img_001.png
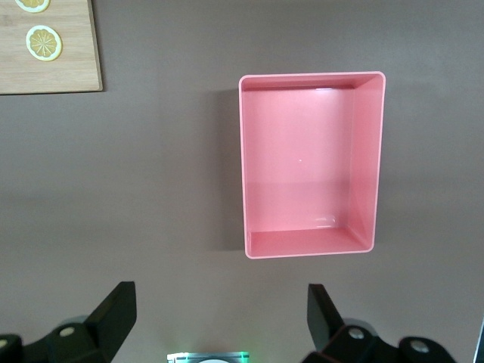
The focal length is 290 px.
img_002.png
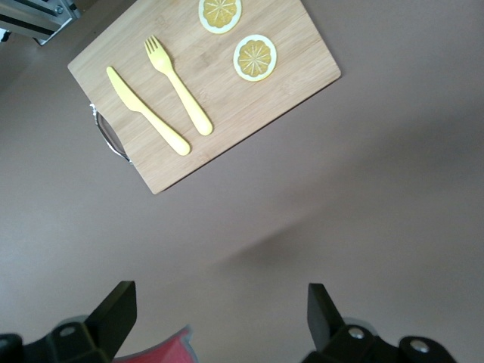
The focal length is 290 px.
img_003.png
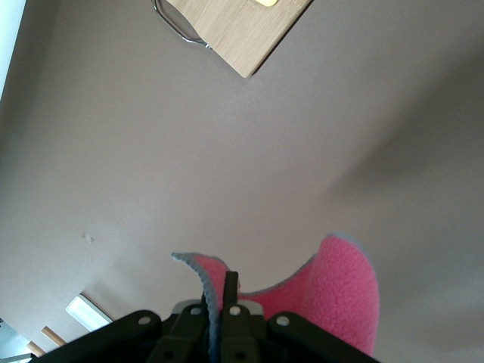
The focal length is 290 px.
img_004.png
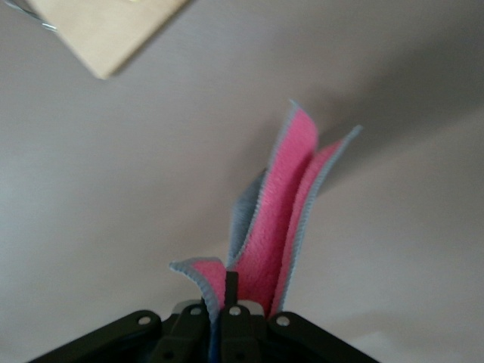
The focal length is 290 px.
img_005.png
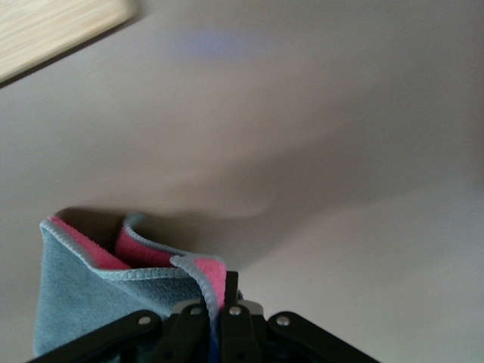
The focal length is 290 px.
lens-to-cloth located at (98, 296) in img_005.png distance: 19.1 cm
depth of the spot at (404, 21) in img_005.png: 15.1 cm
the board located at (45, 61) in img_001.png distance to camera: 52.4 cm
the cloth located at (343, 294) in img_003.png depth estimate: 14.9 cm
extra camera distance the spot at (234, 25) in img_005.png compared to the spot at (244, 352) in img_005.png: 6.0 cm
